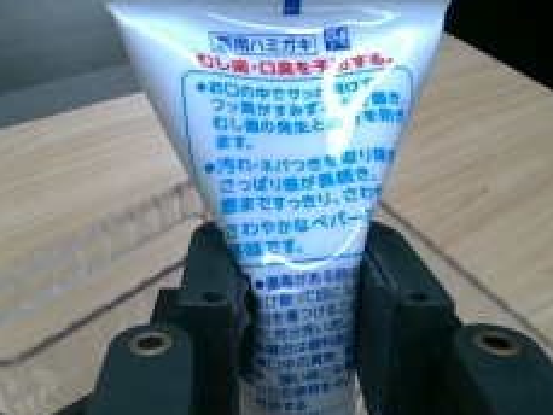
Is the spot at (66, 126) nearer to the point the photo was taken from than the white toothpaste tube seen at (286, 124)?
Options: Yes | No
No
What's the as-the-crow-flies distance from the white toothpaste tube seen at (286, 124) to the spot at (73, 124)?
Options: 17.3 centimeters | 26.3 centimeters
26.3 centimeters
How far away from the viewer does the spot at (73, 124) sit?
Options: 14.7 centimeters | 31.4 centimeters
31.4 centimeters
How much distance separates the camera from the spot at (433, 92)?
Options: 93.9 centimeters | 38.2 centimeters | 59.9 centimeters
38.2 centimeters
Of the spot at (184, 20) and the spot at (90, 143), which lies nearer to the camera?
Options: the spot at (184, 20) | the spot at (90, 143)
the spot at (184, 20)
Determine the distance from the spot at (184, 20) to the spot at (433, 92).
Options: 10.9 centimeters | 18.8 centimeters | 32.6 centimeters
32.6 centimeters
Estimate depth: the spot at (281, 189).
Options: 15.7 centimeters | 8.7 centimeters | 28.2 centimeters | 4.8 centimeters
8.7 centimeters
